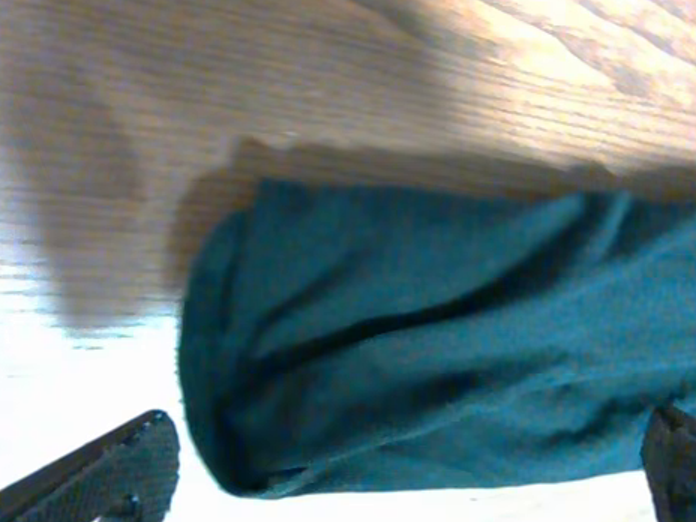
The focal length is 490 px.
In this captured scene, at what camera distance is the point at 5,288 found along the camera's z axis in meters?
0.14

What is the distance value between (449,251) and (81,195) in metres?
0.11

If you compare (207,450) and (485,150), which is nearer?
(207,450)

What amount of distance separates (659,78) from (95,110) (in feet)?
0.67

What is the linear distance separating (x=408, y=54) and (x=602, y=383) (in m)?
0.15

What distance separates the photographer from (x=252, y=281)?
0.485 ft

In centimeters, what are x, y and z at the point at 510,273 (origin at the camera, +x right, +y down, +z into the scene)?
(5.6, 0.4, 16.4)

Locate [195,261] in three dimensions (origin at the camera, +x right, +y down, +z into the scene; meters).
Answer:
(-0.045, 0.000, 0.150)

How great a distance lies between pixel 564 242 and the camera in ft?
0.54

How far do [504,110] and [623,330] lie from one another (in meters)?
0.10

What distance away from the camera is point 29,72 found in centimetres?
13.3

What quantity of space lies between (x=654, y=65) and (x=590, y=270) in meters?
0.10

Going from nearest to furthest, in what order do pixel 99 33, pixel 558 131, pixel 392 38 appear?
pixel 99 33
pixel 392 38
pixel 558 131

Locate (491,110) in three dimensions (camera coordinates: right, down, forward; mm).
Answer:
(51, -54, 170)

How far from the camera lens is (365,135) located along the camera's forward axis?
15.9 centimetres

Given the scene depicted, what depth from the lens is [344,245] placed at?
15.1cm

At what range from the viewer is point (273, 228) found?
0.15 m

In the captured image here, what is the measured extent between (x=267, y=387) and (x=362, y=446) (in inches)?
1.41

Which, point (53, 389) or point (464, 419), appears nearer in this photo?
point (53, 389)

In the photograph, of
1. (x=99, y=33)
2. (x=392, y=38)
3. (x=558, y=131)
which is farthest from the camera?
(x=558, y=131)

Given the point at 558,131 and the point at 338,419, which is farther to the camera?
the point at 558,131

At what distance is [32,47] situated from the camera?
0.433ft

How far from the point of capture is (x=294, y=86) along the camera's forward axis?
0.494 feet
